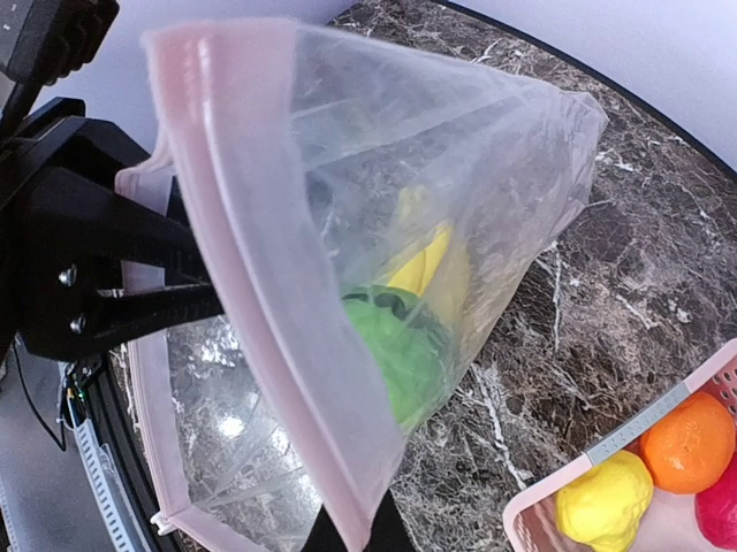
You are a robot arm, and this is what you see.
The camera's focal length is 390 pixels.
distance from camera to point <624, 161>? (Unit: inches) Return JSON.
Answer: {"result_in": 12.9}
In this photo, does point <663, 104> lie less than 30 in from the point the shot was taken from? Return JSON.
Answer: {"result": true}
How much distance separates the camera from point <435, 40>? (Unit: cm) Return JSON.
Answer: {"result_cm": 47.1}
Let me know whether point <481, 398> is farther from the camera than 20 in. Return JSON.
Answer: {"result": false}
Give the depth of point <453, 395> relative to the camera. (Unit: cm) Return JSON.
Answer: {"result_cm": 31.2}
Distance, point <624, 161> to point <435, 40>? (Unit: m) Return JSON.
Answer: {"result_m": 0.302}
